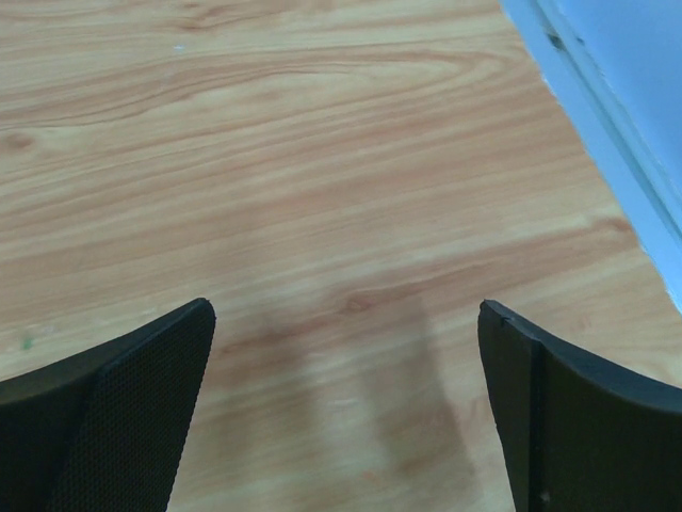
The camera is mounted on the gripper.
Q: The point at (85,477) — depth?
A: 8 cm
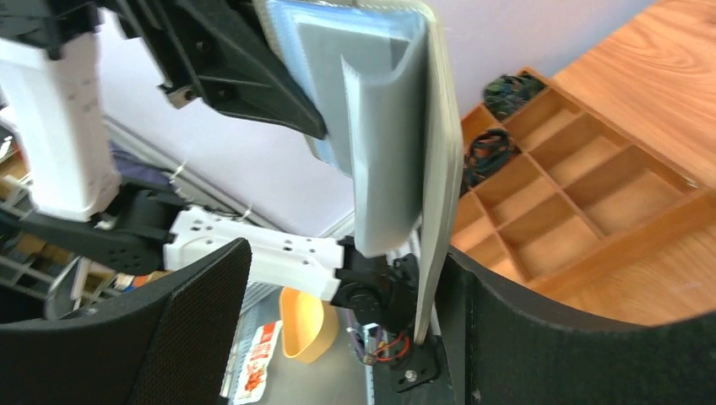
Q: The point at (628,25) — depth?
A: 53 cm
